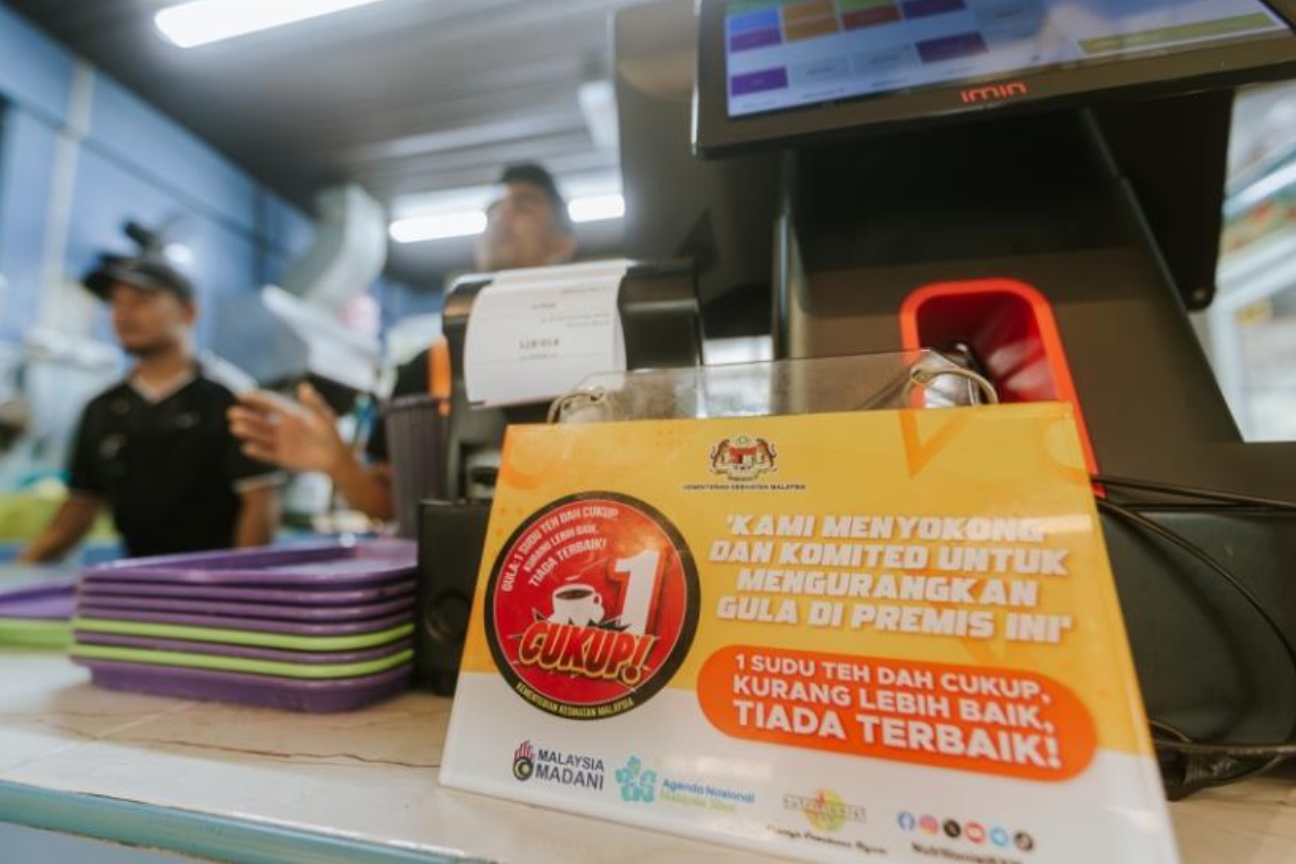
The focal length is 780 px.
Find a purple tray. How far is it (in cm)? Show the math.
Position in the image: (246, 649)
Edges: (75, 640), (407, 649)
Span in pixels = √((407 − 75)² + (649 − 640)²) = 332 px
Actual span ≈ 25.0 cm
Distance from the camera = focal length × actual span / span in pixels = 780 × 25.0 / 332 = 58.7 cm
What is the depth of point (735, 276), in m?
0.819
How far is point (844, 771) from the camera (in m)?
0.374
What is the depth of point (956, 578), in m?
0.396
